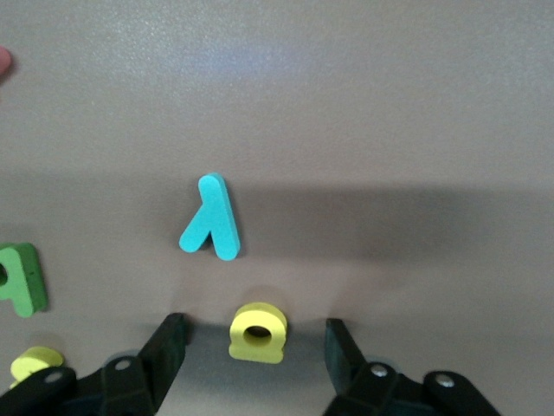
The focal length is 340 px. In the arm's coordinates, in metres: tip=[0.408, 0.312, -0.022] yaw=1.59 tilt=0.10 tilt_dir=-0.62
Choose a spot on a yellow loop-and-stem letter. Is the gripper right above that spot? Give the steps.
Yellow loop-and-stem letter: pixel (257, 331)
Going straight down, the gripper lands at: (257, 331)
Gap right in the picture ≈ 0.001 m
Gap up in the picture ≈ 0.007 m
Picture right, in the arm's axes = (cos(yaw), sin(yaw)) = (cos(1.59), sin(1.59)) = (-0.019, 1.000)
Picture up, in the arm's axes = (-sin(yaw), cos(yaw)) = (-1.000, -0.019)
Move = gap right * picture right + gap up * picture up = 0.001 * (-0.019, 1.000) + 0.007 * (-1.000, -0.019) = (-0.007, 0.001) m
Target = tip + move = (0.408, 0.312) + (-0.007, 0.001) = (0.401, 0.313) m
Length of the move = sqrt((-0.007)^2 + 0.001^2) = 0.007 m
Lined up (within 0.02 m)? 0.007 < 0.02, so yes
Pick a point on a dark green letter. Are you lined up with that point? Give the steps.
Dark green letter: pixel (18, 276)
Going straight down, the gripper lands at: (257, 331)
Gap right in the picture ≈ -0.099 m
Gap up in the picture ≈ 0.036 m
Picture right, in the arm's axes = (cos(yaw), sin(yaw)) = (cos(1.59), sin(1.59)) = (-0.019, 1.000)
Picture up, in the arm's axes = (-sin(yaw), cos(yaw)) = (-1.000, -0.019)
Move = gap right * picture right + gap up * picture up = -0.099 * (-0.019, 1.000) + 0.036 * (-1.000, -0.019) = (-0.034, -0.100) m
Target = tip + move = (0.408, 0.312) + (-0.034, -0.100) = (0.374, 0.212) m
Length of the move = sqrt((-0.034)^2 + (-0.100)^2) = 0.106 m
Lined up (within 0.02 m)? 0.106 >= 0.02, so no
